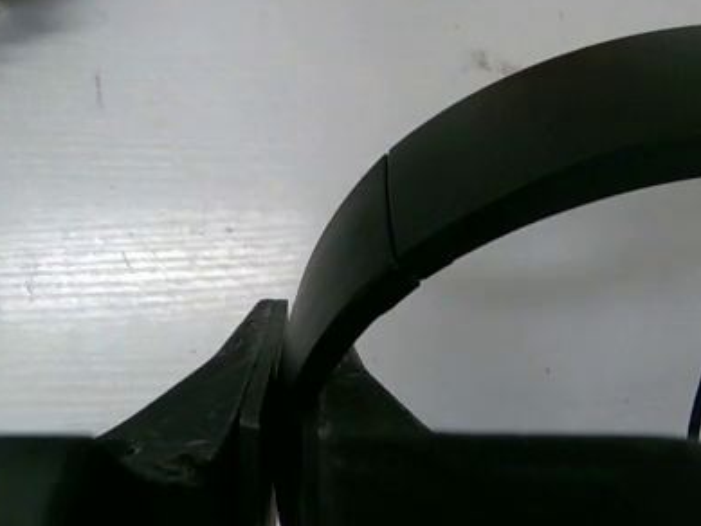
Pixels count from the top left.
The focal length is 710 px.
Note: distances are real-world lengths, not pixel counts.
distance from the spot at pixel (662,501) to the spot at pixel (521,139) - 5.1 cm
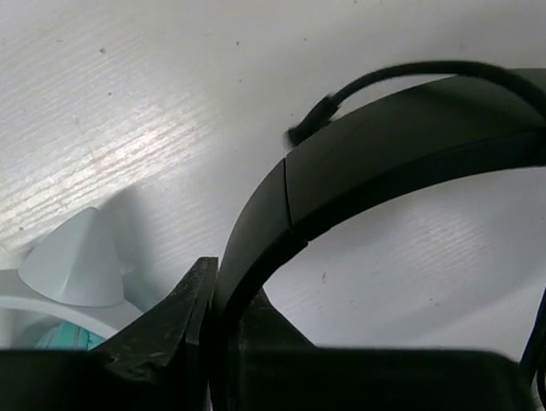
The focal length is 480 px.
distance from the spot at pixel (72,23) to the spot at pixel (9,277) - 13.6 cm
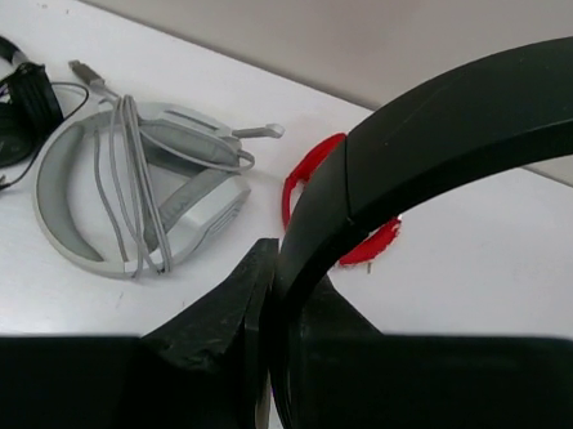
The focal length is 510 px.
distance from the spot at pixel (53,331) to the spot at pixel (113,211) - 13.1 cm
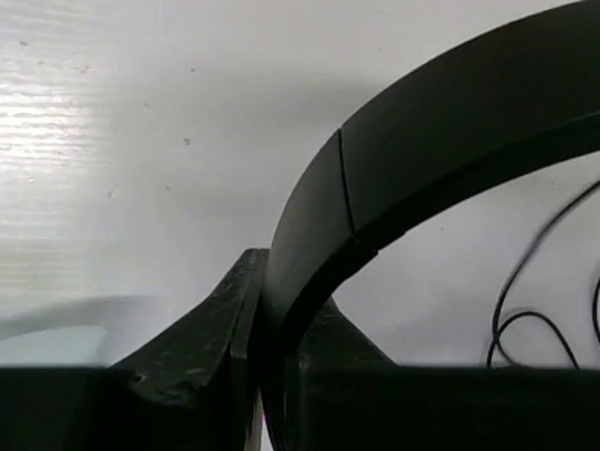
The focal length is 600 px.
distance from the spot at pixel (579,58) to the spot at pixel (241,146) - 21.4 cm
